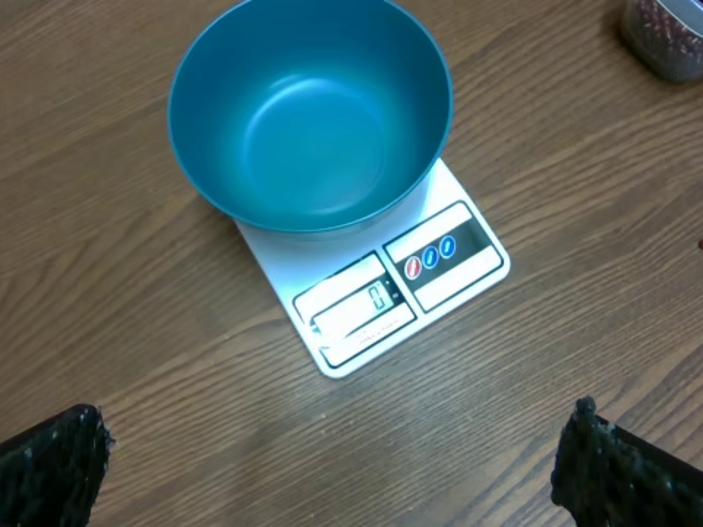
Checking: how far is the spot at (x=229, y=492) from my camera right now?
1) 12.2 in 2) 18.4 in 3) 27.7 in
1) 12.2 in
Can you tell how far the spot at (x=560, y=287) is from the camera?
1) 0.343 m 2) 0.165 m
1) 0.343 m
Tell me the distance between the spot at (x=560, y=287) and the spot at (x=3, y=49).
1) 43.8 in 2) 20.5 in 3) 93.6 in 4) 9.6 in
2) 20.5 in
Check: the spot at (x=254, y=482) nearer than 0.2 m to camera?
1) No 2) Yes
1) No
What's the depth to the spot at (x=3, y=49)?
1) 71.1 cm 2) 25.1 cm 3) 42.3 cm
3) 42.3 cm
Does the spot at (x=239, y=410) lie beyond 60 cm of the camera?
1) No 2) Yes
1) No
